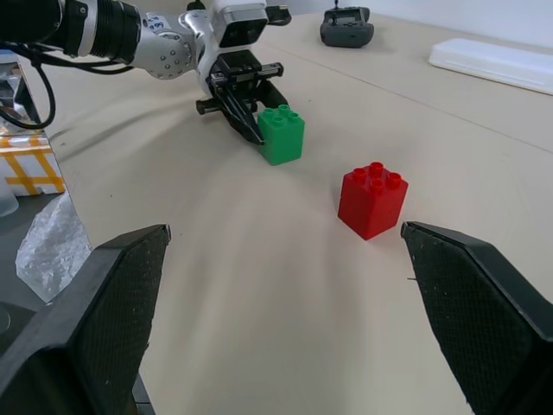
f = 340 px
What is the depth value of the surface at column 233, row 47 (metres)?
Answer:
around 0.339 m
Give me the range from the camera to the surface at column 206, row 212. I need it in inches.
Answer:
around 10.4 in
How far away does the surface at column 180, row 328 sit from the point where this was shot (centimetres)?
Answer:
around 18.8 cm
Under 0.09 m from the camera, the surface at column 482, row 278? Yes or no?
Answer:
yes
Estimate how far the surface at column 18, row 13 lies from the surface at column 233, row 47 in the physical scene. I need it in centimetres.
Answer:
around 17.7 cm
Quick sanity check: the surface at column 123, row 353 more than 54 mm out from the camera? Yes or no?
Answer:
yes
